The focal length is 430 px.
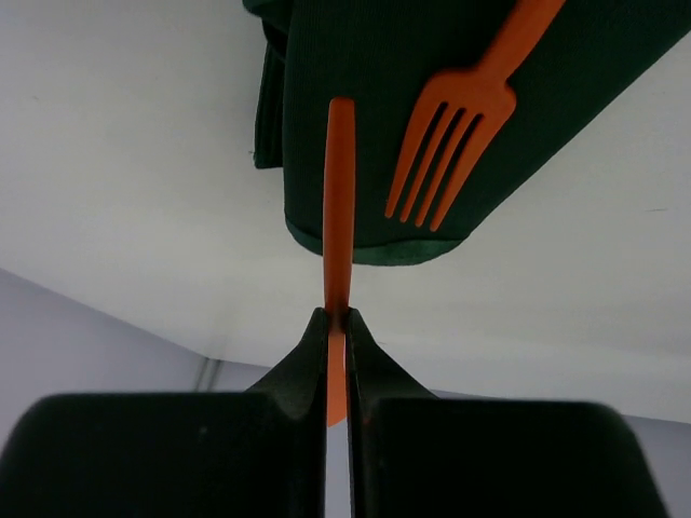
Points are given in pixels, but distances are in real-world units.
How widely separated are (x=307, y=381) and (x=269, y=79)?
87mm

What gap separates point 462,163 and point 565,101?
2.9 centimetres

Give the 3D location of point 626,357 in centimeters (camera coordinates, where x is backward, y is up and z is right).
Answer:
(-30.5, -7.0, 20.4)

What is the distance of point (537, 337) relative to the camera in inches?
12.00

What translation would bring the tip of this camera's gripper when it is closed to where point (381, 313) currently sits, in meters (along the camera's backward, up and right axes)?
(-0.174, -0.021, 0.030)

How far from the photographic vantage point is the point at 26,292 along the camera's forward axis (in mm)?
476

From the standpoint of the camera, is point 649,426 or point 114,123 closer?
point 114,123

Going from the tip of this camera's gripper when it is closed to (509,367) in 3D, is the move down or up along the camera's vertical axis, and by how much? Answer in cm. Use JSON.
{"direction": "down", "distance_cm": 8.2}

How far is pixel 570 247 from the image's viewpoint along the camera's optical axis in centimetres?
18.5

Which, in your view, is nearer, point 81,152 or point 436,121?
point 436,121

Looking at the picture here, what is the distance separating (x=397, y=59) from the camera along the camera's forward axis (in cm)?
9.5

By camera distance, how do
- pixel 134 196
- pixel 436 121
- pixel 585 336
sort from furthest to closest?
1. pixel 585 336
2. pixel 134 196
3. pixel 436 121

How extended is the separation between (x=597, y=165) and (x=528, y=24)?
0.241ft

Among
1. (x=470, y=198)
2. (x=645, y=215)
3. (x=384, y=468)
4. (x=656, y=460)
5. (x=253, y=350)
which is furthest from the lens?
(x=253, y=350)

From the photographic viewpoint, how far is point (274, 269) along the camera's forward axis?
282 mm

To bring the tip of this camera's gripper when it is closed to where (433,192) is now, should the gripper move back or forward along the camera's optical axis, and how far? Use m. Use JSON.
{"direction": "back", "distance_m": 0.019}

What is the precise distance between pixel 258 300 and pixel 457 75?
29.0 centimetres

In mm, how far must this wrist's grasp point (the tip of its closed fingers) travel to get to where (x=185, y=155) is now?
95

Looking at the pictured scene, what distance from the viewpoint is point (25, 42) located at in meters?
0.136

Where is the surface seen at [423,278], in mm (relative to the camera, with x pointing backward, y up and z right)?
(-249, -10, 45)

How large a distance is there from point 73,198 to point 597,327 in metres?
0.324

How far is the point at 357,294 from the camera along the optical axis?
29.5 cm

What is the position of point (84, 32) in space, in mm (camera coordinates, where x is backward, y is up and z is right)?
(-128, 70, -80)

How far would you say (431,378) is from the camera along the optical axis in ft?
1.691

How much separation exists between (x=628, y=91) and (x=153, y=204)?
0.214 metres

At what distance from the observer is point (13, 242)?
34.5 centimetres

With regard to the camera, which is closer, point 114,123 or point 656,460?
point 114,123
